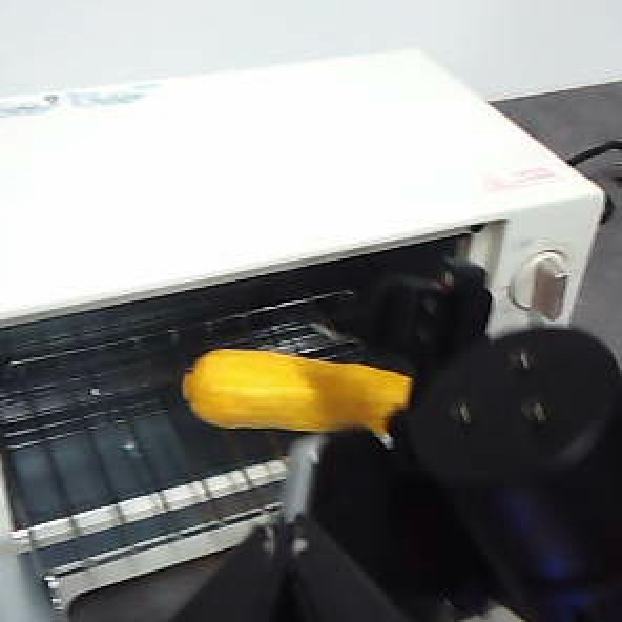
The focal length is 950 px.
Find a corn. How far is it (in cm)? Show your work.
Pixel: (291, 391)
Opposite edges: (294, 431), (299, 356)
Apparent span = sqrt((299 - 294)**2 + (431 - 356)**2) = 75 px
Physical span ~ 3.9 cm
Distance = focal length * physical span / apparent span = 950 * 3.9 / 75 = 49.4 cm
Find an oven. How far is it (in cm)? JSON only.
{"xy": [167, 164], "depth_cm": 49.9}
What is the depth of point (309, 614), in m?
0.101
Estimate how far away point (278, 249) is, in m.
0.441
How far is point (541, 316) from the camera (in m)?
0.529
